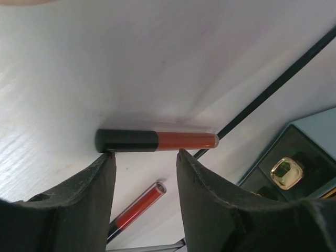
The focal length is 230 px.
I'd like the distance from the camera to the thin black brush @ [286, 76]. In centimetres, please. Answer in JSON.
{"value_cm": 18.1}
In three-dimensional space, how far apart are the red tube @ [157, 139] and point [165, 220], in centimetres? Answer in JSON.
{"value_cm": 22.2}
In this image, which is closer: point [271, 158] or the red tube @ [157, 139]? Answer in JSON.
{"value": "red tube @ [157, 139]"}
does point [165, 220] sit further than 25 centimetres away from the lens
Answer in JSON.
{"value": true}
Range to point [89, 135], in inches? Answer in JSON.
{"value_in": 4.9}
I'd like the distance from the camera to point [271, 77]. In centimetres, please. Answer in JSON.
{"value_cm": 17.7}
